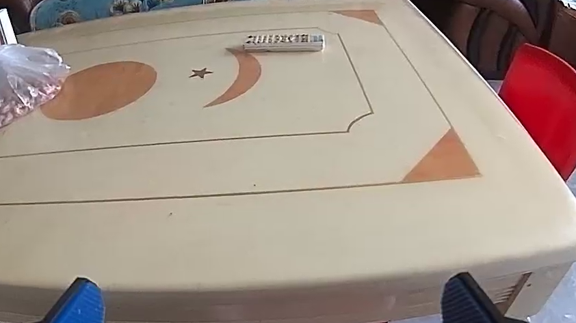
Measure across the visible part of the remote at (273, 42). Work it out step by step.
Physical size ≈ 14.0 cm
Endpoints: (244, 42), (324, 42)
Apparent size = 324 − 244 = 80 px
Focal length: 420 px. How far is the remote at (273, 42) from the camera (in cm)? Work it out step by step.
Depth = focal length × physical size ÷ apparent size = 420 × 14.0 ÷ 80 = 73.5 cm
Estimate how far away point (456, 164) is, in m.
0.470
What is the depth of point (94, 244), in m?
0.399
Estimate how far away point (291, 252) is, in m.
0.386
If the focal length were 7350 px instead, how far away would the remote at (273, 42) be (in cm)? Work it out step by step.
Depth = focal length × physical size ÷ apparent size = 7350 × 14.0 ÷ 80 = 1286.2 cm
